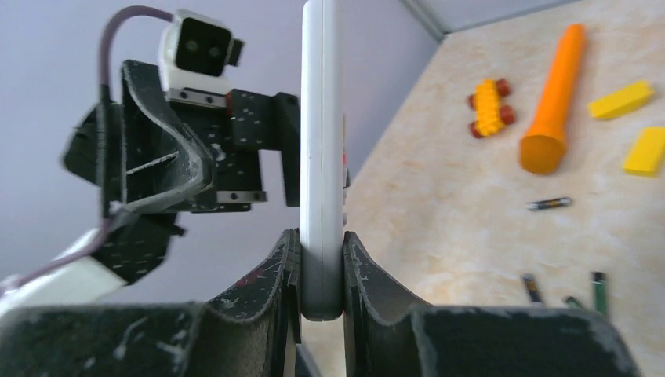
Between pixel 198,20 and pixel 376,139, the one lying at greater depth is pixel 376,139.
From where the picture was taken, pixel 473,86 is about 23.8 inches away.
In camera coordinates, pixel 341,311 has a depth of 4.8 inches.
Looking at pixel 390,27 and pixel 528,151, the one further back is pixel 390,27.
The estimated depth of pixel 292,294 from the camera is 3.1 inches.
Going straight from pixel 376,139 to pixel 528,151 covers 17.7 inches.
